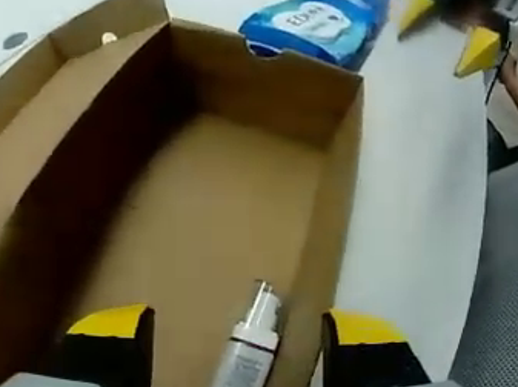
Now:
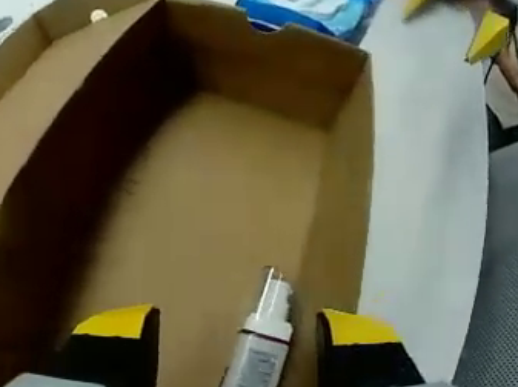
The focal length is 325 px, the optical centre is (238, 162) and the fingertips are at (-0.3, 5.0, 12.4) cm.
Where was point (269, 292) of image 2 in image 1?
[260, 304]
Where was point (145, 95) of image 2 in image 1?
[149, 116]
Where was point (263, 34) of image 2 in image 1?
[262, 60]
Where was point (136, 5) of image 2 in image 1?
[142, 30]
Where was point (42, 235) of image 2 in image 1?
[50, 244]
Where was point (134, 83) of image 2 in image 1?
[139, 105]
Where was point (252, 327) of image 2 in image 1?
[241, 336]
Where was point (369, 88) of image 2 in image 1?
[362, 111]
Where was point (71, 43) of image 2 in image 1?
[82, 65]
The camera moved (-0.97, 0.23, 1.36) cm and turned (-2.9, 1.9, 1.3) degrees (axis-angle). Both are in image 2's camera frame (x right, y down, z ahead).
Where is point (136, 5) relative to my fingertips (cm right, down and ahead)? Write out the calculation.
In image 1: (142, 30)
Lens distortion: too large to triangulate
Depth by eye ≈ 21.5 cm
Right of the camera ≈ -7.7 cm
Down from the camera ≈ -11.8 cm
From the fingertips = (right, down, depth) - fingertips = (-7.7, -11.8, 21.5) - (-0.3, 5.0, 12.4) = (-7.4, -16.8, 9.1) cm
Would the fingertips close on that exact spot? no
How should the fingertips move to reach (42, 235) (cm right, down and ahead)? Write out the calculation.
In image 1: (50, 244)
Lens distortion: too large to triangulate
Depth by eye ≈ 14.8 cm
Right of the camera ≈ -10.5 cm
Down from the camera ≈ 3.9 cm
From the fingertips = (right, down, depth) - fingertips = (-10.5, 3.9, 14.8) - (-0.3, 5.0, 12.4) = (-10.2, -1.1, 2.4) cm
Would the fingertips close on that exact spot? no
